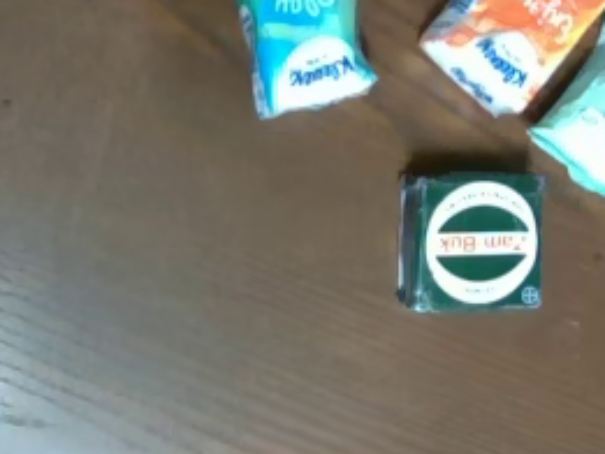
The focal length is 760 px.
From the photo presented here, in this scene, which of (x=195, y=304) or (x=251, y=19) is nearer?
(x=251, y=19)

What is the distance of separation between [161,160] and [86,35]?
63 mm

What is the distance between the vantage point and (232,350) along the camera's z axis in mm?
350

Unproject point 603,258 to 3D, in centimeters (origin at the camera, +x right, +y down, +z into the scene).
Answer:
(15.2, 1.6, 39.4)

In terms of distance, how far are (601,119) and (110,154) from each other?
0.730 ft

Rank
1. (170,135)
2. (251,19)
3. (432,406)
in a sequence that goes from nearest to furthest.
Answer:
(251,19)
(170,135)
(432,406)

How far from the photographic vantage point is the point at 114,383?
337 millimetres

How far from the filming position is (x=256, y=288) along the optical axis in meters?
0.350

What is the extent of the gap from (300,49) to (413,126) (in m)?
0.078

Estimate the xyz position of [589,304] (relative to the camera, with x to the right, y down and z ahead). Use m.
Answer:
(0.145, 0.039, 0.394)

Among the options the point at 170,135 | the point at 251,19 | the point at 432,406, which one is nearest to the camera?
the point at 251,19

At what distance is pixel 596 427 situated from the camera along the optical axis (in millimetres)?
400

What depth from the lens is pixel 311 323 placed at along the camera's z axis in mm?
358

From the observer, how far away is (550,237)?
38.6cm

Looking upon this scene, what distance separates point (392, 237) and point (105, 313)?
13.9 centimetres

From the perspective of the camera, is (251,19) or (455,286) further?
(455,286)

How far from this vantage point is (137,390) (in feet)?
1.115

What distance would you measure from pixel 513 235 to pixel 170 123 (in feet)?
0.539

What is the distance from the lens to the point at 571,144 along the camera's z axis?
1.166ft

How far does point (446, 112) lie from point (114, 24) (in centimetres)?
16.1

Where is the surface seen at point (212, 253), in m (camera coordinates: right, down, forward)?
(-0.042, 0.012, 0.344)

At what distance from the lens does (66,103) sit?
32.3 cm

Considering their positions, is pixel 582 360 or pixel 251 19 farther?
pixel 582 360
